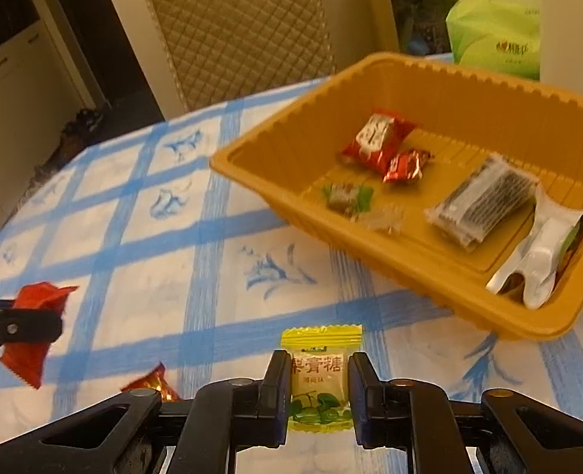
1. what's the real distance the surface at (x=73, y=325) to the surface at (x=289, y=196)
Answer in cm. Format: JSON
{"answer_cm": 22.1}
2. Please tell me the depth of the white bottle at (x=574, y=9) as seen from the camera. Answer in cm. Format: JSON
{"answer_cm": 28.2}
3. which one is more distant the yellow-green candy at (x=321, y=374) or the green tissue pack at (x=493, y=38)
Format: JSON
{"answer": "green tissue pack"}
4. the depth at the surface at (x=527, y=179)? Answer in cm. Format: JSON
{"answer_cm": 29.2}
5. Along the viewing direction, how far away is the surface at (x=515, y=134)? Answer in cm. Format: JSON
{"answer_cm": 32.4}
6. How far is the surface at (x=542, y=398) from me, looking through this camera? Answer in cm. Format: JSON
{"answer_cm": 19.8}
